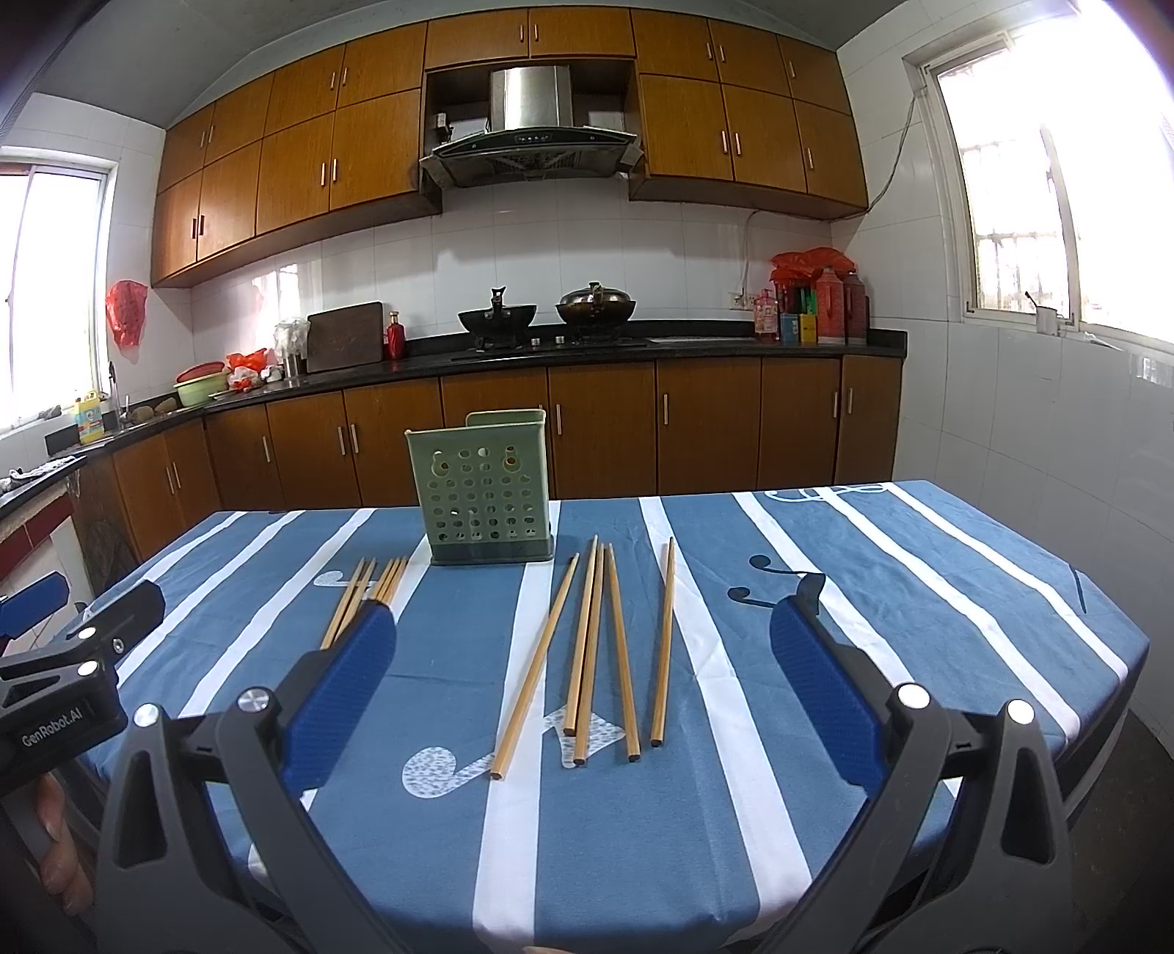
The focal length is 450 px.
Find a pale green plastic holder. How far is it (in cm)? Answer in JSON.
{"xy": [483, 492], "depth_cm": 42.3}
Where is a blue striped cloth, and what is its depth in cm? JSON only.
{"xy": [690, 846], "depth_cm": 16.1}
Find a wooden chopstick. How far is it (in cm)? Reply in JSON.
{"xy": [507, 746], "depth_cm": 22.8}
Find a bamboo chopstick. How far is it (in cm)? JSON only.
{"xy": [670, 568], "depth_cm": 41.6}
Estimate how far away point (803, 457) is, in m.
1.689
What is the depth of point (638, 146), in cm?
147.8
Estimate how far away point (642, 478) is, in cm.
166.0
